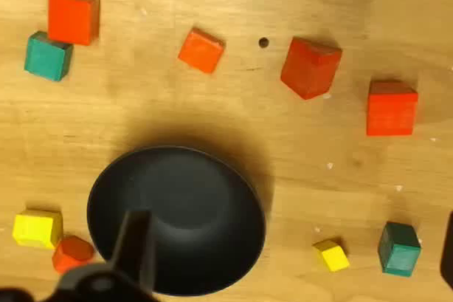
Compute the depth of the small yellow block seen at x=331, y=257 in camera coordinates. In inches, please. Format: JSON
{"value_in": 22.1}

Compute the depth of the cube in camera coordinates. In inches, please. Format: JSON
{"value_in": 18.2}

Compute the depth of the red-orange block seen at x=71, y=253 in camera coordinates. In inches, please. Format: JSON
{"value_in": 23.1}

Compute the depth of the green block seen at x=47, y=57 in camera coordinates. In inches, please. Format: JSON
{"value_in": 19.1}

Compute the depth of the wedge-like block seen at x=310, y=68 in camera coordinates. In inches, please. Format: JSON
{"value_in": 17.8}

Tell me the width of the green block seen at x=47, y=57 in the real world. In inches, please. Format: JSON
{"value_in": 1.6}

